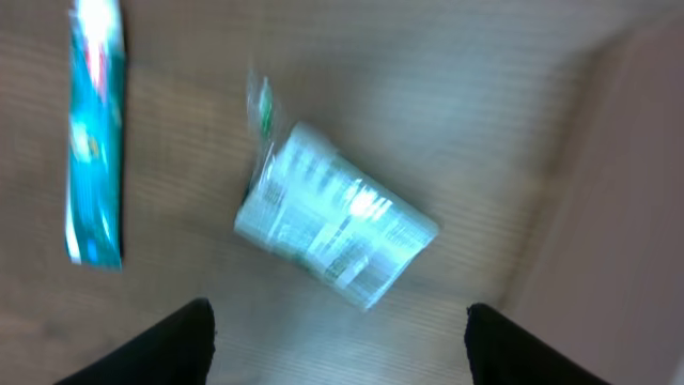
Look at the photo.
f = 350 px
- Find: distance between gripper tips and the toothpaste tube located at [98, 57].
- 171 mm
